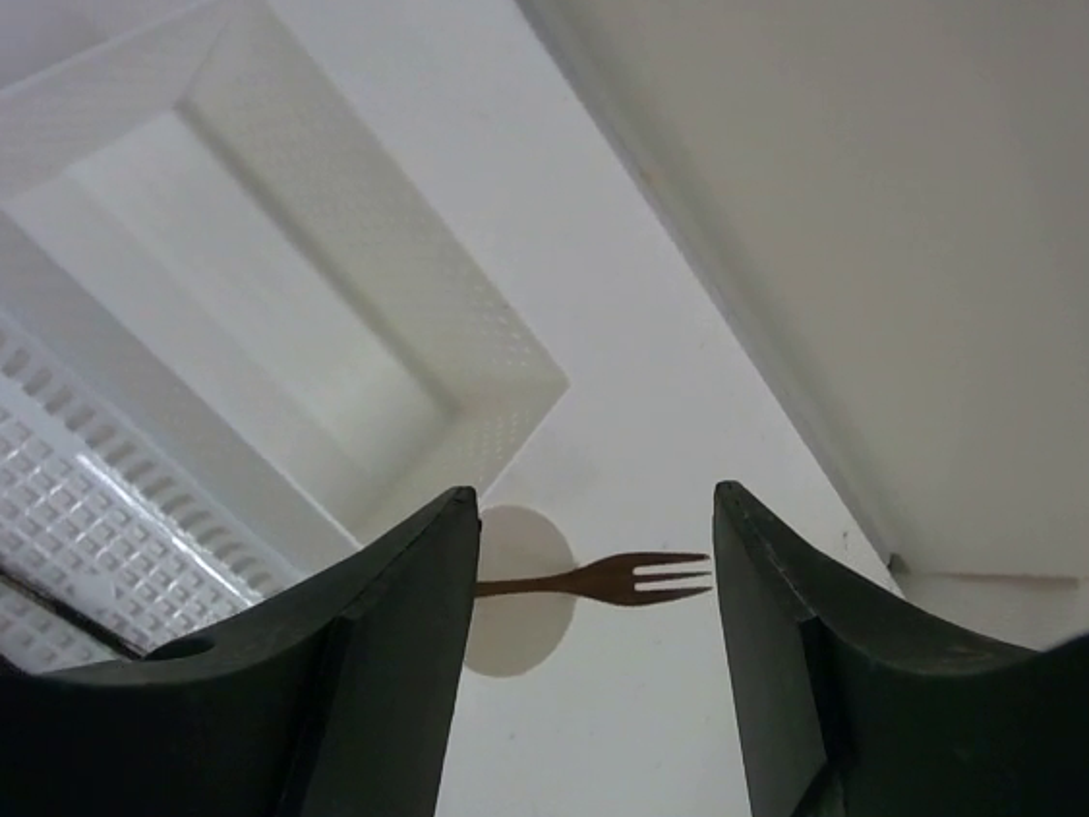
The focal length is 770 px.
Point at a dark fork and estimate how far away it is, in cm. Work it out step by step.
Position in the image: (629, 577)
Edges: (503, 579), (693, 579)
Apparent size = 693 - 503 = 190 px
Physical size ~ 9.0 cm
Distance from the camera = focal length * physical size / apparent size = 770 * 9.0 / 190 = 36.5 cm
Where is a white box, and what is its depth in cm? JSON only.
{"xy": [293, 281], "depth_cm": 36.3}
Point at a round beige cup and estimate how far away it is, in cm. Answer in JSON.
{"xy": [507, 639], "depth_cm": 34.7}
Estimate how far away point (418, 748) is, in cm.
10.2
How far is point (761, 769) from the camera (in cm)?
9.8
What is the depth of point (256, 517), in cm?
29.8
